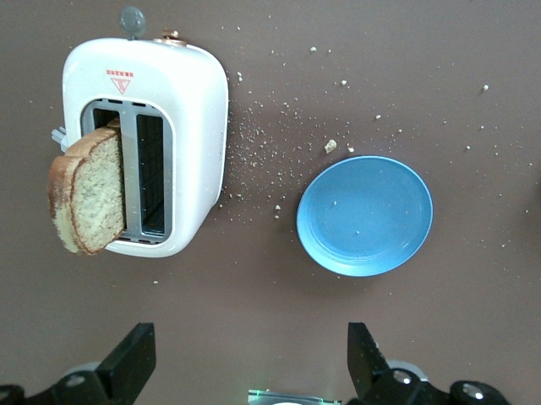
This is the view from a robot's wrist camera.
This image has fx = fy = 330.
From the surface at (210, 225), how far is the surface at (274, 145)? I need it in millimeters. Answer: 166 mm.
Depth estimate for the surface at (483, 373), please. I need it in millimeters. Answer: 630 mm.
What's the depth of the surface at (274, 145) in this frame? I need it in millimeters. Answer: 468 mm.
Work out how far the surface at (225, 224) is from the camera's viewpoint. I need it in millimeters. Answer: 523 mm.
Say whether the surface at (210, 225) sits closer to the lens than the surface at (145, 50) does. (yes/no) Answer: No.
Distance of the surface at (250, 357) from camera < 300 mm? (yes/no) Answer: No.
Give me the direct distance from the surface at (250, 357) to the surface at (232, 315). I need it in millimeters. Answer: 108 mm.
